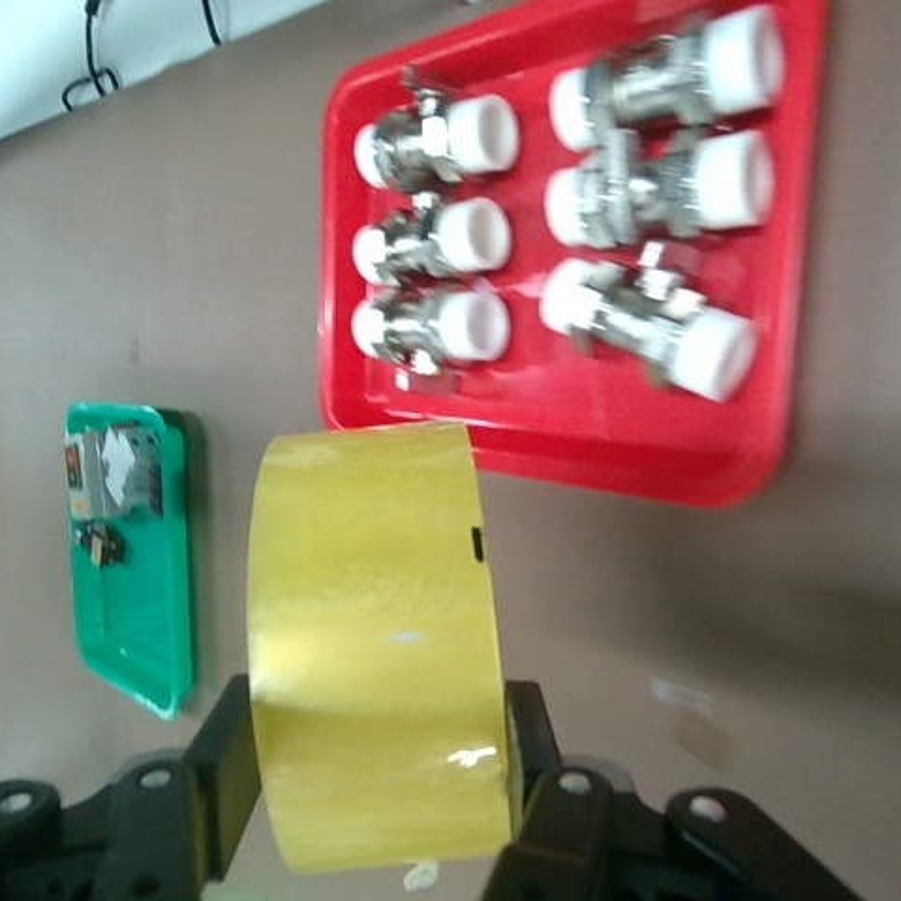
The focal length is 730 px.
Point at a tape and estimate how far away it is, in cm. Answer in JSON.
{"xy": [378, 686], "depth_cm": 13.6}
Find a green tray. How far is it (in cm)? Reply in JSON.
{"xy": [130, 601], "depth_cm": 85.3}
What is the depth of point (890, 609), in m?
0.325
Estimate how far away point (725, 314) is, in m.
0.331
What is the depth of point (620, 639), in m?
0.420
